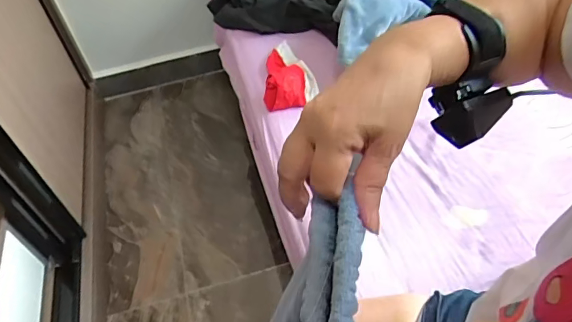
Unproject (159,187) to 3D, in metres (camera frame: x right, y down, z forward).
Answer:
(-0.370, 0.077, 1.296)

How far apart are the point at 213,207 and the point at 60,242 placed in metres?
0.388

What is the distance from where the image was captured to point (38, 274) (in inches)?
39.29

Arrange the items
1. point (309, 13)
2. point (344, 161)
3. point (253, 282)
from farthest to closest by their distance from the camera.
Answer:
point (253, 282) → point (309, 13) → point (344, 161)

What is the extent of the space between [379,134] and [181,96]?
1338mm

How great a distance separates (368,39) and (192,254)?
0.686 m

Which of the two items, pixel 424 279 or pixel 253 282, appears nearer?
pixel 424 279

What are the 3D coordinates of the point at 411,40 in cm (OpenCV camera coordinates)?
(8.5, -8.2, 30.1)

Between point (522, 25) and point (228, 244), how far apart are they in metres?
0.948

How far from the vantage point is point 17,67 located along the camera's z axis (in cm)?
94.9

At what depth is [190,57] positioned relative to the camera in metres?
1.537

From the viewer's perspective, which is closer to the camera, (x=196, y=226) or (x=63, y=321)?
(x=63, y=321)

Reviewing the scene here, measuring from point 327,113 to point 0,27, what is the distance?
3.108 ft

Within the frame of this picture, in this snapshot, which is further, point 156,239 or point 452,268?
point 156,239

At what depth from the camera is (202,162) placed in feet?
4.440

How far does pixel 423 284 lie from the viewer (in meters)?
0.639

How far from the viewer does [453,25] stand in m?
0.314

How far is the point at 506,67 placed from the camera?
0.346 m

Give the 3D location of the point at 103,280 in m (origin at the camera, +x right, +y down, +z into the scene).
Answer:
(-0.447, 0.290, 1.096)

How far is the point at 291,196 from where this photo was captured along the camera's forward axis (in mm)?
305

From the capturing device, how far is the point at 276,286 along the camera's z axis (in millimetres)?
1071

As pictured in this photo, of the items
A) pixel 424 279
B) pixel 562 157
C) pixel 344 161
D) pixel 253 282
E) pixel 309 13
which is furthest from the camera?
pixel 253 282

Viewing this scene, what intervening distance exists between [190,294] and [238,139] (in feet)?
1.781
